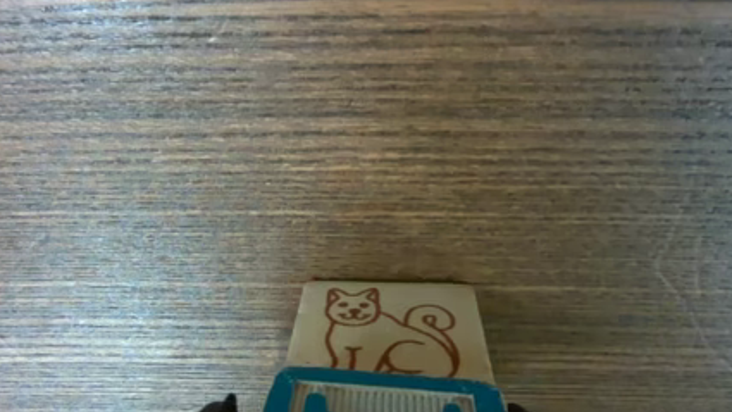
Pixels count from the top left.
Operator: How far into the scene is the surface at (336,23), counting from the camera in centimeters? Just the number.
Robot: 8.5
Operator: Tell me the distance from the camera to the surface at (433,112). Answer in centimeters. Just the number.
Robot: 9.0
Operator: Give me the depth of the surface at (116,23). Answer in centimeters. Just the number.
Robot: 8.7
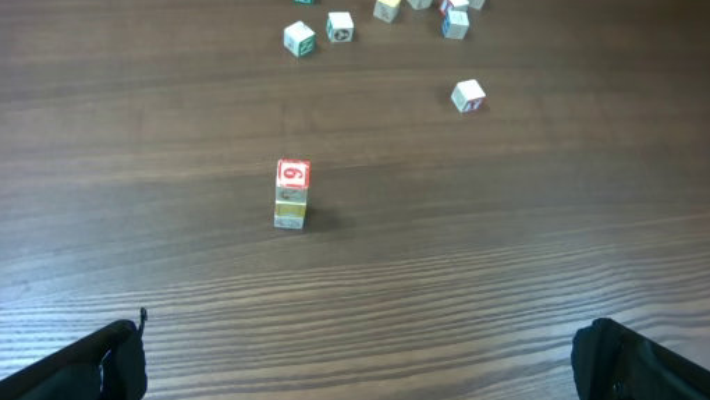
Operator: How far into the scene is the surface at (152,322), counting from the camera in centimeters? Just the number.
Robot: 43.3
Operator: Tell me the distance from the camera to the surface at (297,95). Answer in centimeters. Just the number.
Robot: 58.5
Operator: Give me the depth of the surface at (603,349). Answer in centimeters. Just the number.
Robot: 8.8
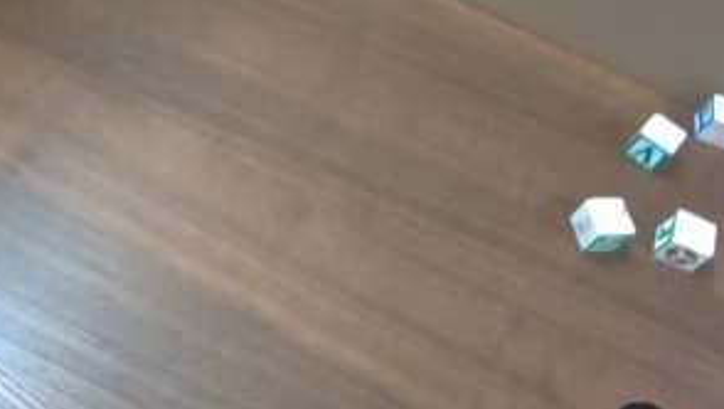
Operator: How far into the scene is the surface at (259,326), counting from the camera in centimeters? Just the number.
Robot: 54.1
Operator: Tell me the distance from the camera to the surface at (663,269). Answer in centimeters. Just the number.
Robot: 65.7
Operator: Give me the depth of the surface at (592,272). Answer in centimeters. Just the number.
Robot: 63.9
